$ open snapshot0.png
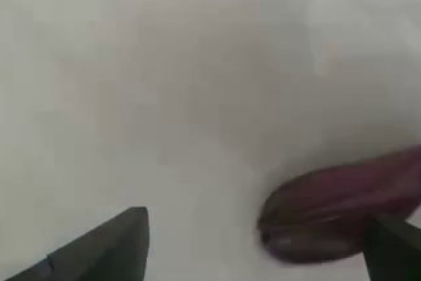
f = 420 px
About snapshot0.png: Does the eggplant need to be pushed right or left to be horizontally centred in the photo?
left
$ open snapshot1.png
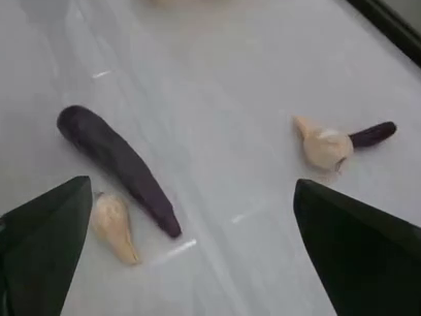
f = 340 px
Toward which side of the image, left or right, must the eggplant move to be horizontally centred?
right
